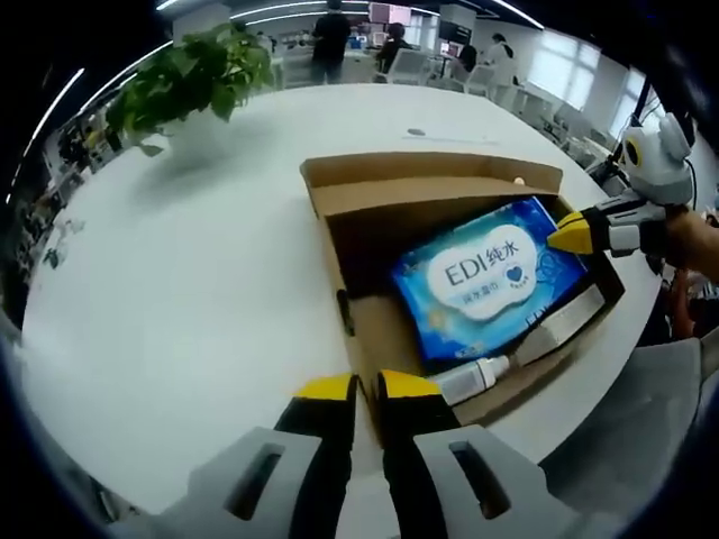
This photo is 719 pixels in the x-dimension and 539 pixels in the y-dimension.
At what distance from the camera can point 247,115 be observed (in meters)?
0.548

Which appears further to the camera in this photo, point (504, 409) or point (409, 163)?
point (409, 163)

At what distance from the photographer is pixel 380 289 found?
22.9cm

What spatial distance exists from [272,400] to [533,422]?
24.7cm

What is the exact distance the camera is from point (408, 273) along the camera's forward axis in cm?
20.2

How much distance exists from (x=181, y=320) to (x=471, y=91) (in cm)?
345.8

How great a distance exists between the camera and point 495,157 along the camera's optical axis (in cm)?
32.1

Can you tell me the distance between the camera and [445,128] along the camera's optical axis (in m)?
0.505

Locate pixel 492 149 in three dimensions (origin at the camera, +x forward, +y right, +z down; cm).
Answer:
(46.1, 30.0, -28.2)

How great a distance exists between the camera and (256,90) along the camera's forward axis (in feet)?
1.216

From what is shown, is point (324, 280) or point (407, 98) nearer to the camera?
point (324, 280)

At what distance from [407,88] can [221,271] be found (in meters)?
0.993

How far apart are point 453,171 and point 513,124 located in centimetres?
69.2

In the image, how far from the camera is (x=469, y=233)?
0.201 meters

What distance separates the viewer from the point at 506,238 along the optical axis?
7.38 inches

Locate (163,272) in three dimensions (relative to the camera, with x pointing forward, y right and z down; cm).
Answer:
(22.8, -27.1, 0.6)

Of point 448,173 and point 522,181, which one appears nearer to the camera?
point 522,181

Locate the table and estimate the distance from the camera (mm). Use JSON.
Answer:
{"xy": [180, 270], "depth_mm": 232}
